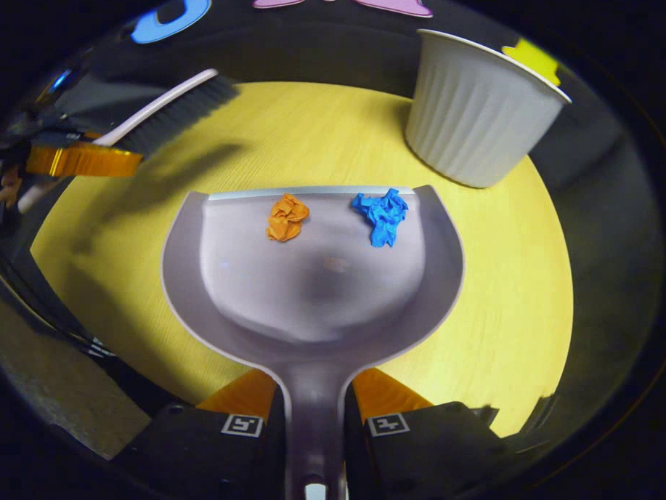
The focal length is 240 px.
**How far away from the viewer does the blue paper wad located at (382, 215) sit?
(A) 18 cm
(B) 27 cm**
A

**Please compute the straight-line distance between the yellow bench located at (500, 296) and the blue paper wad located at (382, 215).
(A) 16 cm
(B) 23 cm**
A

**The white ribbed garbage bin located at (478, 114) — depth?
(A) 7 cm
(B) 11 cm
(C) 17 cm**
C

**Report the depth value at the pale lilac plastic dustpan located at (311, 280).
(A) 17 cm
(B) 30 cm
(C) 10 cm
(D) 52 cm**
A

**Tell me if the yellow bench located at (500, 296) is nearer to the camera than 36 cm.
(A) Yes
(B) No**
A

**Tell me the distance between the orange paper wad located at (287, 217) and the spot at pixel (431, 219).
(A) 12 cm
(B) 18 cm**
A

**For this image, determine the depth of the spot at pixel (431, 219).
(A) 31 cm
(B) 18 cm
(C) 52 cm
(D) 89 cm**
B

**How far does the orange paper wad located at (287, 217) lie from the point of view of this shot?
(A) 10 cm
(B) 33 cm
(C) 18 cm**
C

